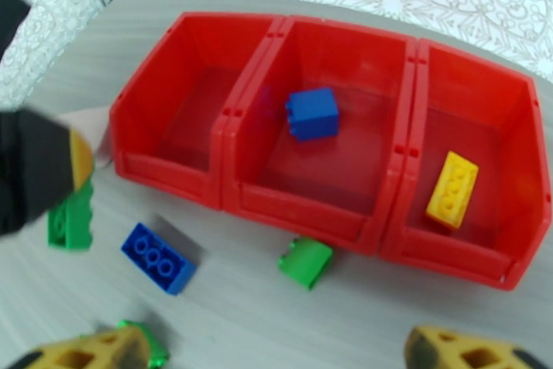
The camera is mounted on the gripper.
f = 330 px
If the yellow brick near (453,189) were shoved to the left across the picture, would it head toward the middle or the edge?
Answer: the middle
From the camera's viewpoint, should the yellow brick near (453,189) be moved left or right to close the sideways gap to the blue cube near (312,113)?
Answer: left
